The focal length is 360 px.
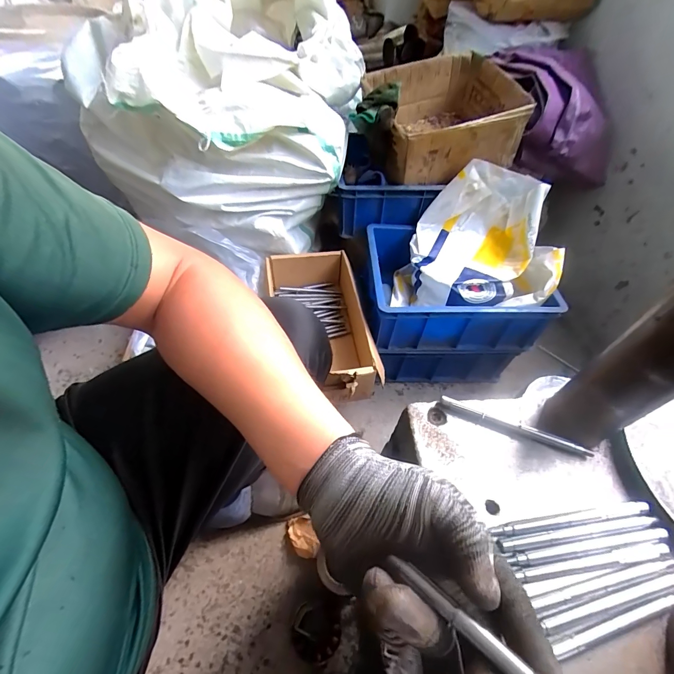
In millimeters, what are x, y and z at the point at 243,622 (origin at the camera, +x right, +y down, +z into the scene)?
(-162, 498, 625)

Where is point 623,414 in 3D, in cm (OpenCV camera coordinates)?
(26.8, 7.3, 33.5)

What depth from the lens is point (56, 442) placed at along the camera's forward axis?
0.789 ft

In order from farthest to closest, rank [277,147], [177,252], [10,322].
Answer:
[277,147], [177,252], [10,322]

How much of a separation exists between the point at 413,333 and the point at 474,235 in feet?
0.99

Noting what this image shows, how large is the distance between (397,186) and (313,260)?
270mm

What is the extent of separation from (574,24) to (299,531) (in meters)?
1.43

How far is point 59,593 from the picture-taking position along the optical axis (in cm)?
25.0

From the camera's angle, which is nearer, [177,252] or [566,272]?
[177,252]

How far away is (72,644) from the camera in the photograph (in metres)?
0.25

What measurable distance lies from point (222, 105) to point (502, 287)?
26.54 inches

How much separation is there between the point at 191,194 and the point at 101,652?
0.73m

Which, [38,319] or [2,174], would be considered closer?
[2,174]

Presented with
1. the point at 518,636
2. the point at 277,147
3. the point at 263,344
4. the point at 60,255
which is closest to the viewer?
the point at 518,636

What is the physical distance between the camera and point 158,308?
0.33 meters

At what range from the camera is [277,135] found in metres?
0.74

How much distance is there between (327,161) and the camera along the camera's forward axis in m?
0.77

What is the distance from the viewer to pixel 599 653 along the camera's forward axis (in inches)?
11.29

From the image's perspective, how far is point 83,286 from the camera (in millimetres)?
266

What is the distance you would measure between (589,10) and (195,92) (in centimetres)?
100.6

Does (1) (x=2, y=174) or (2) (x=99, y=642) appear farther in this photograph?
(2) (x=99, y=642)

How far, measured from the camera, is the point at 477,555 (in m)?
0.20

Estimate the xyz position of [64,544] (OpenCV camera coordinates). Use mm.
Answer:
(-202, 154, 266)
